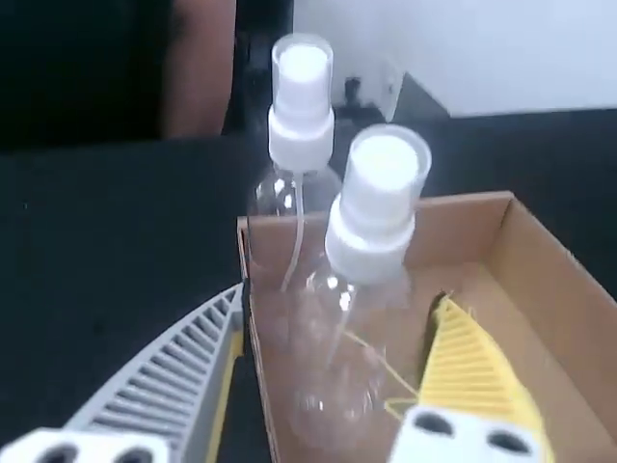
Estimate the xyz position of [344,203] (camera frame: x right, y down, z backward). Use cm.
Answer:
(1.3, -0.6, -11.6)

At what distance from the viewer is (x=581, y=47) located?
28.14 inches

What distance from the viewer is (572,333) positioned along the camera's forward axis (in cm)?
22.1

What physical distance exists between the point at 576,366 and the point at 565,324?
2.1 centimetres

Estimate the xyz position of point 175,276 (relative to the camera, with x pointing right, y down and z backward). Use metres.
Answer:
(-0.074, 0.032, -0.270)

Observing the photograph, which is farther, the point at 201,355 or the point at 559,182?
the point at 559,182

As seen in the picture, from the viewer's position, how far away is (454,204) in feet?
0.776

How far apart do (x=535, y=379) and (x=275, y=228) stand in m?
0.161

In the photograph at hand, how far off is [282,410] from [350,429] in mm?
32

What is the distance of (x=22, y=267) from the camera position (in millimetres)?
270

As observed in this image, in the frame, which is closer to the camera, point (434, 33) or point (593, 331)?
point (593, 331)

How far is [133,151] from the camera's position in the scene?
0.374 metres

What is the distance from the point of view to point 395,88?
1303 millimetres

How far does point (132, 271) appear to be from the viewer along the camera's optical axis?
0.272m

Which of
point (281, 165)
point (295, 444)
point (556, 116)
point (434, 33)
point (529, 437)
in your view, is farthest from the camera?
point (434, 33)

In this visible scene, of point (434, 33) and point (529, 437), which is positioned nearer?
point (529, 437)

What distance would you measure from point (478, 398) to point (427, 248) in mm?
174

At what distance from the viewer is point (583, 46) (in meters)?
0.712

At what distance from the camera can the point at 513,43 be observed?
850mm

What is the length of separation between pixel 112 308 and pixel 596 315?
25.0 cm

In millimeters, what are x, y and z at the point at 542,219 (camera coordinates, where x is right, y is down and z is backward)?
(184, -4, -330)

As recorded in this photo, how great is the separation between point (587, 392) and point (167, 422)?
0.220m

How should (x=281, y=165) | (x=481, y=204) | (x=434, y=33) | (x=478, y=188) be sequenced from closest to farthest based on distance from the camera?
(x=281, y=165), (x=481, y=204), (x=478, y=188), (x=434, y=33)
